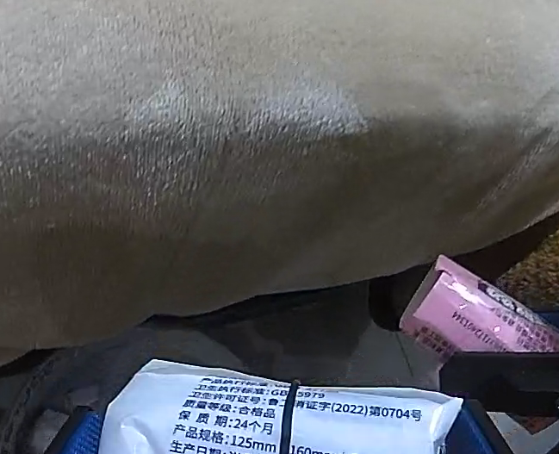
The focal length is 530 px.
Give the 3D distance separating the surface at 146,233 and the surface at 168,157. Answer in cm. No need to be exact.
~3cm.
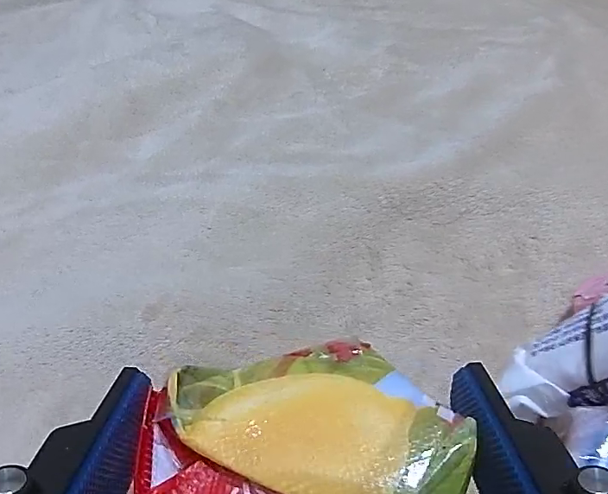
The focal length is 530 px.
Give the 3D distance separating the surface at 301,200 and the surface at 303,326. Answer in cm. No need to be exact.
~6cm.
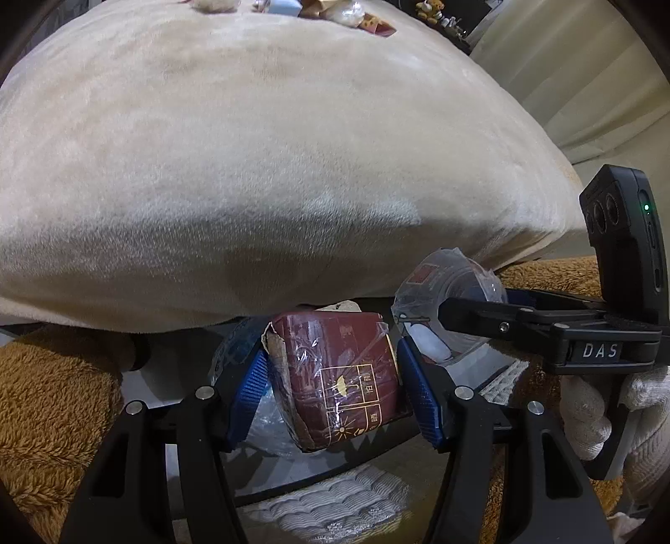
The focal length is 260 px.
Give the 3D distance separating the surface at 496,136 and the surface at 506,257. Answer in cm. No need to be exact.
~16cm.
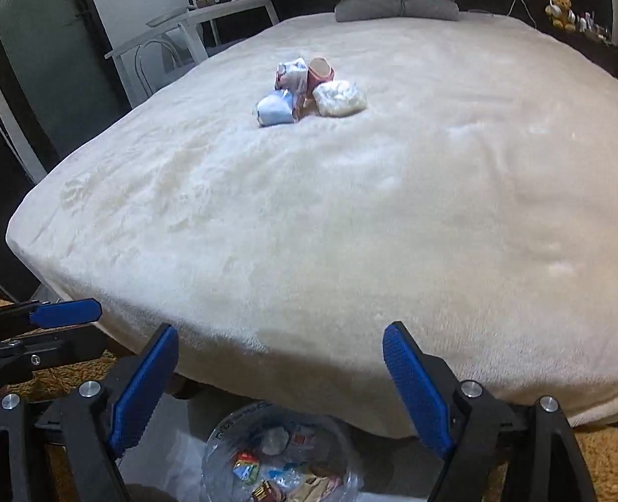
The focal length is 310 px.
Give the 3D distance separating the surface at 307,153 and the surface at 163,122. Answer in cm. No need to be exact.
~34cm.
